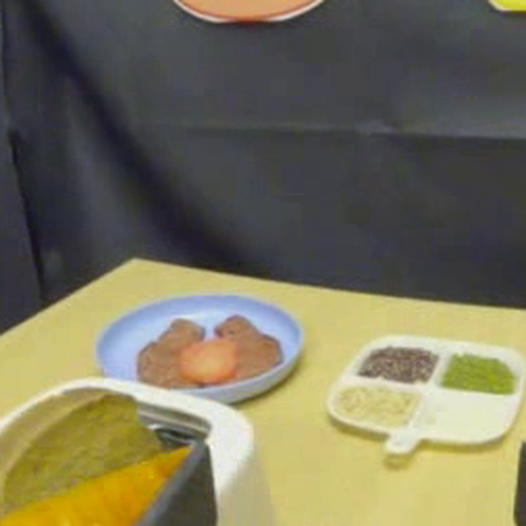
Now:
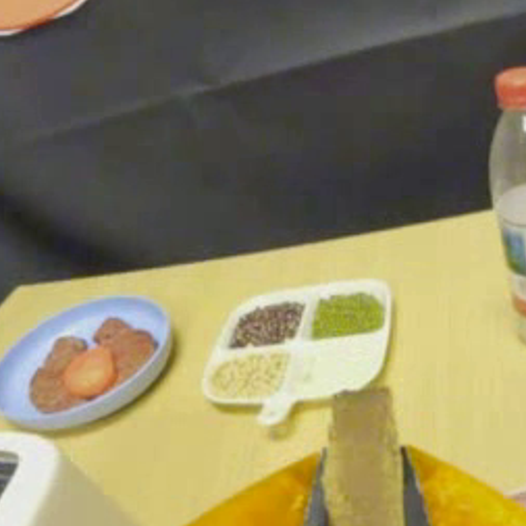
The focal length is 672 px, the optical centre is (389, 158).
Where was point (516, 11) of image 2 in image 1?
out of view
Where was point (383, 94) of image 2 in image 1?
out of view
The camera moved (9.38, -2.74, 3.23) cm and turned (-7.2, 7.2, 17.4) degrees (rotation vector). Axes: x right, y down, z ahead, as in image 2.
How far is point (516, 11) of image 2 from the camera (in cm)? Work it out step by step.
Same point in image 1: out of view, so can't triangulate
Depth ≈ 75.2 cm
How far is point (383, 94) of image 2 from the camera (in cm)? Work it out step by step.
Same point in image 1: out of view, so can't triangulate
Depth ≈ 79.4 cm
